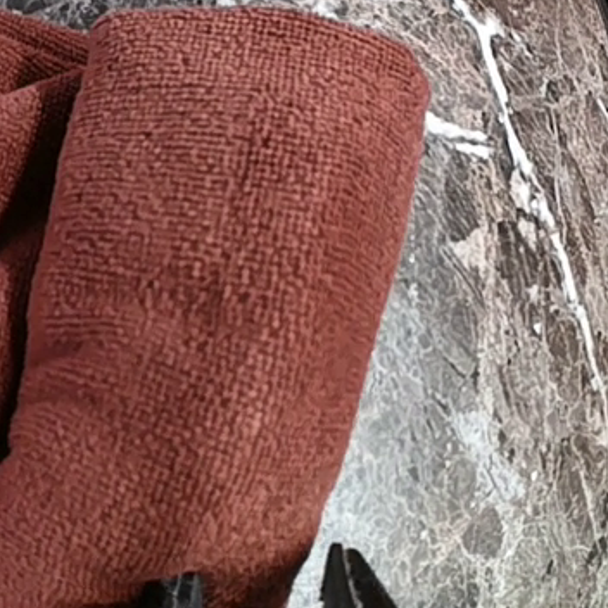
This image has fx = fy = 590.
Laterally, the brown towel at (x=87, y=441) lies away from the gripper tips by 2.5 centimetres to the left.
The camera sees the brown towel at a depth of 7.7 centimetres.
